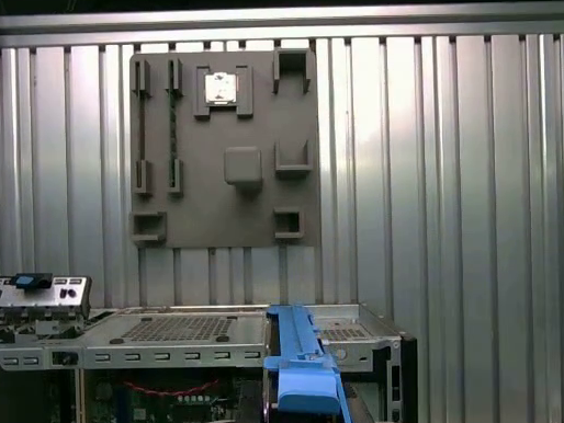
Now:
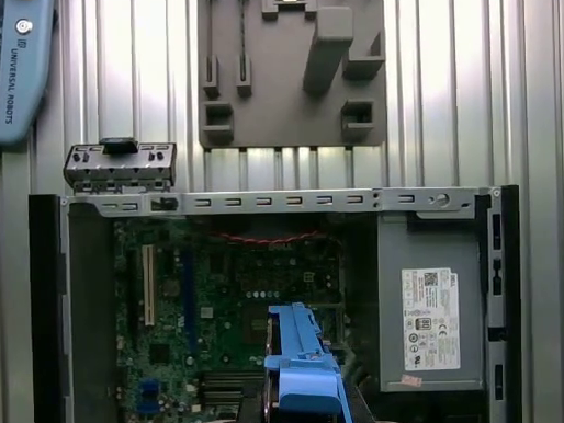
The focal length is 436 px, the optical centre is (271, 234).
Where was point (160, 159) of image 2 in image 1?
[72, 296]
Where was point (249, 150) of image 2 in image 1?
[183, 251]
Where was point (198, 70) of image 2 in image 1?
[130, 169]
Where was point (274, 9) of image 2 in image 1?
[206, 112]
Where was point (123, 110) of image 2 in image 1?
[58, 207]
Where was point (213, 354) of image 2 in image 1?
out of view
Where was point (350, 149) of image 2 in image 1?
[284, 248]
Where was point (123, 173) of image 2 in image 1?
[35, 309]
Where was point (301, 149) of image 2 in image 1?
[234, 249]
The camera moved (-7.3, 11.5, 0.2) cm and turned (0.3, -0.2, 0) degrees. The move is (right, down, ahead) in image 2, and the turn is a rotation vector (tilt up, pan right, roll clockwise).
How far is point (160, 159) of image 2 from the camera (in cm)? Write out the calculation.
Match in image 1: (72, 296)
Lens distortion: small
Corrected for the turn = (72, 296) rotated by (-0.3, 0.2, 0) degrees = (74, 298)
Parallax in y = 298 - 159 = 139 px
Pixels from centre = 298 - 234 = 64 px
Depth = (focal length · move down - pixels from centre · move ahead) / parallax = (436 · 11.5 - 64 · 0.2) / 139 = (5014 - 12.8) / 139 = 5001.2 / 139 = 36.0 cm
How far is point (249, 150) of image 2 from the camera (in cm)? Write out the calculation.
Match in image 1: (183, 251)
Lens distortion: small
Corrected for the turn = (183, 251) rotated by (-0.3, 0.2, 0) degrees = (185, 253)
Parallax in y = 253 - 150 = 103 px
Pixels from centre = 253 - 234 = 19 px
Depth = (focal length · move down - pixels from centre · move ahead) / parallax = (436 · 11.5 - 19 · 0.2) / 103 = (5014 - 3.8) / 103 = 5010.2 / 103 = 48.6 cm
